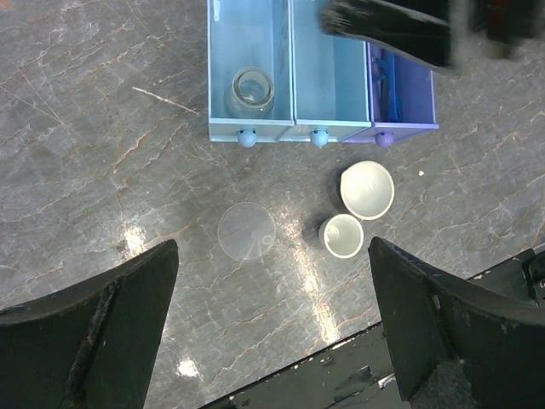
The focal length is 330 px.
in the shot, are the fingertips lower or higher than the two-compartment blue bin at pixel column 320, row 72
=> Lower.
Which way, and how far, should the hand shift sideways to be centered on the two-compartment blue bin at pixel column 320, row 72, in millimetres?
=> Right by 52 mm.
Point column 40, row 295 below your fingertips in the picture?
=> Yes.
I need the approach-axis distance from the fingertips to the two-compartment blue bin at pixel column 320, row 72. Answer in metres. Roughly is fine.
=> Roughly 0.28 m.
